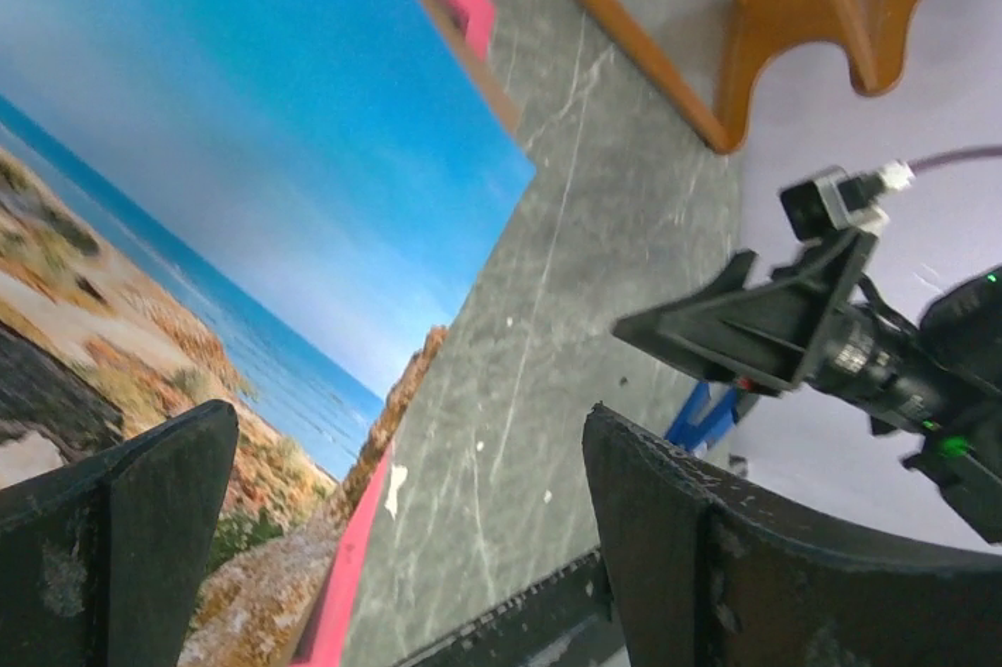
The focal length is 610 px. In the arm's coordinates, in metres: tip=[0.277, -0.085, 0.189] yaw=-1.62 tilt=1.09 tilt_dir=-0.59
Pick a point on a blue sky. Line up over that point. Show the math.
Blue sky: pixel (284, 119)
Spot straight below the gripper: (162, 373)
Offset right in the image ≈ 0.054 m
Offset up in the image ≈ 0.120 m
Image right, in the arm's axes = (cos(yaw), sin(yaw)) = (cos(-1.62), sin(-1.62)) = (-0.049, -0.999)
Image up, in the arm's axes = (-sin(yaw), cos(yaw)) = (0.999, -0.049)
Move = offset right · image right + offset up · image up = 0.054 · (-0.049, -0.999) + 0.120 · (0.999, -0.049) = (0.117, -0.060) m
Goal = tip + move = (0.277, -0.085) + (0.117, -0.060) = (0.394, -0.145) m
Distance to move = √(0.117² + (-0.060)²) = 0.131 m
Lined up already (within 0.02 m)? 0.131 ≥ 0.02, so no
